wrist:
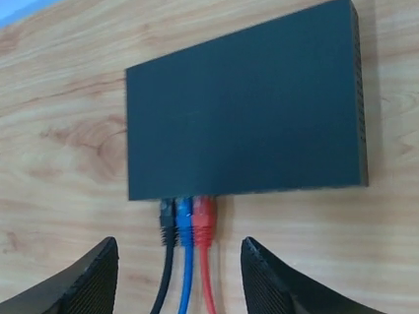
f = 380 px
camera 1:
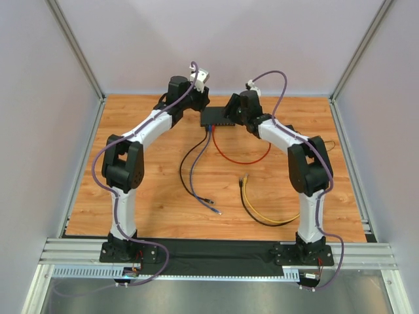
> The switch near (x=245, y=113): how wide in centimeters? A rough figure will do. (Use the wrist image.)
10 centimetres.
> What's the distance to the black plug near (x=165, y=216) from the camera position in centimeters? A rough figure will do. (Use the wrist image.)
27 centimetres.
